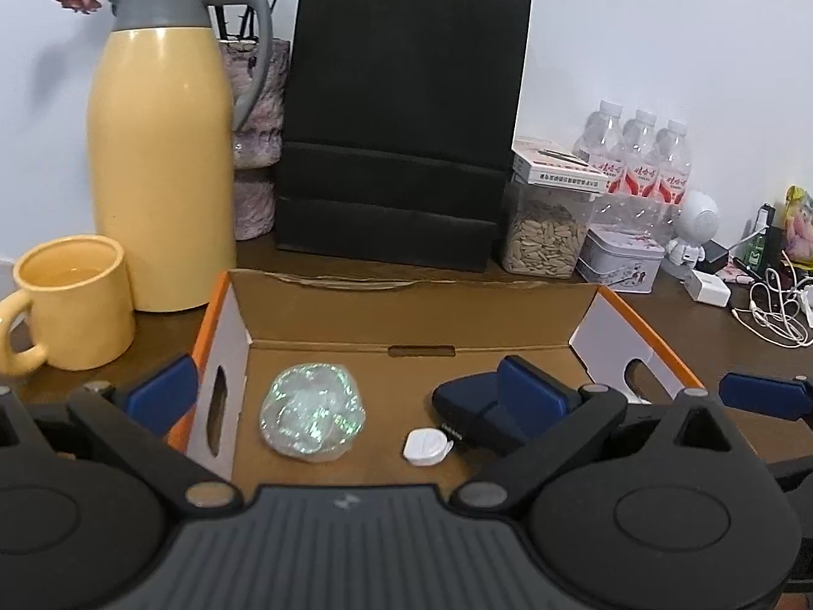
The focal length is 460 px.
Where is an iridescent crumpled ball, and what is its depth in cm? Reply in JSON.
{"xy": [313, 411], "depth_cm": 24.7}
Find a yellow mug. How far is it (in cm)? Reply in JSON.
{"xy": [67, 305], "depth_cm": 28.7}
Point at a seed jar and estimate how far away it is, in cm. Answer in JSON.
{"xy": [544, 227], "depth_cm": 50.9}
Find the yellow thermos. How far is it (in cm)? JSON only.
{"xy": [161, 149], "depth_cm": 34.5}
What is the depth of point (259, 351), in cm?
36.3
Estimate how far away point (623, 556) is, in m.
0.041
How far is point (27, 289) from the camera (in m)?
0.275
